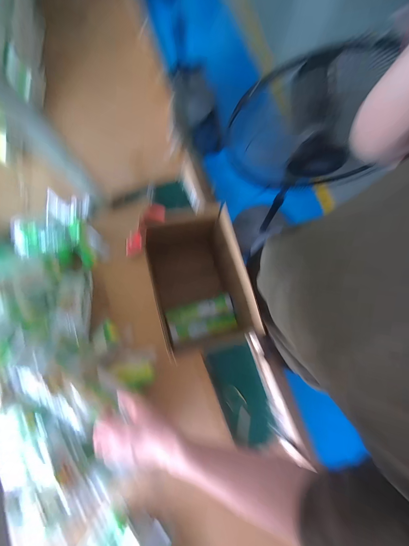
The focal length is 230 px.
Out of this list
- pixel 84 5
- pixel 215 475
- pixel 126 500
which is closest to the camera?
pixel 215 475

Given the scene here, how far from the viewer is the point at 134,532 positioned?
47.3 centimetres

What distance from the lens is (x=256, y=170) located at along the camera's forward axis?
690 mm

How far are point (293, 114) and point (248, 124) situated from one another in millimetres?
98

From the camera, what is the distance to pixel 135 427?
35.3cm

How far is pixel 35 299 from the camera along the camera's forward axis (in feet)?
1.66

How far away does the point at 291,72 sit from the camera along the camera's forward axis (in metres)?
0.42

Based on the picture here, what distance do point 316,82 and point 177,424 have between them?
774mm

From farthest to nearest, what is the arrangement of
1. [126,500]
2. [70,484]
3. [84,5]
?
[84,5], [126,500], [70,484]

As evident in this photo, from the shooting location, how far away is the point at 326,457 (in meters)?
0.45

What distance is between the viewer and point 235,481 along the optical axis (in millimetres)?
313

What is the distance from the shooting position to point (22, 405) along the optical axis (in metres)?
0.42

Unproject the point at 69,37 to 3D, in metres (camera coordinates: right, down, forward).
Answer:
(-0.507, -0.880, 0.881)

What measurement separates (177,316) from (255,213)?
99.9 centimetres

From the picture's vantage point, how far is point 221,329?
0.54 m

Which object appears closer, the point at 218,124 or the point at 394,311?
the point at 394,311

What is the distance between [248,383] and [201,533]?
1.145 feet

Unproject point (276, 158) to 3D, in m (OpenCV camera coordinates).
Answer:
(0.201, -0.316, 0.646)

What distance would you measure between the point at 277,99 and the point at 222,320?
0.49 m

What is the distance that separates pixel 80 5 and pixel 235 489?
1439 millimetres

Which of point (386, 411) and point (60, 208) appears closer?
point (386, 411)

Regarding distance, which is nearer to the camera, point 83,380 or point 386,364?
point 386,364

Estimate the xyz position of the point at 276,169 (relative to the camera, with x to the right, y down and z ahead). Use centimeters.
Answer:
(20.9, -30.2, 68.1)
